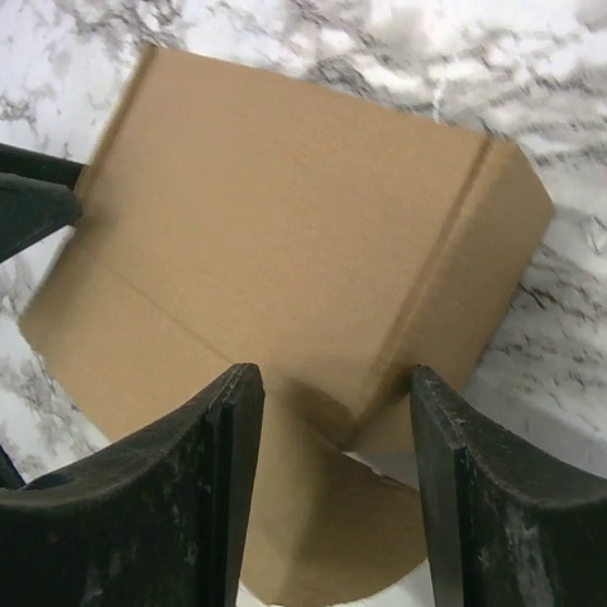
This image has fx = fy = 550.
[request] Side offset from my fingertips to the box at (311, 226)? Tell me briefly.
[reply] Roughly 0.7 centimeters left.
[request] Determine the axial distance between the fingertips and the box at (311, 226). Tell me briefly.
[reply] Something like 4.4 centimeters.
